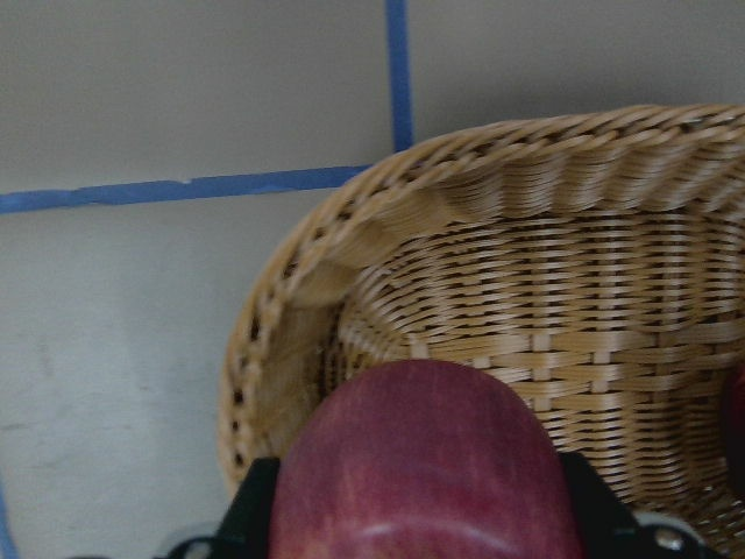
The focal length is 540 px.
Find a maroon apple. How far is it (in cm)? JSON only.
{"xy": [423, 460], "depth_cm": 12.3}
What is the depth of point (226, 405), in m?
0.224
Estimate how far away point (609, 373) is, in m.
0.290
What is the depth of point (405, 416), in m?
0.134
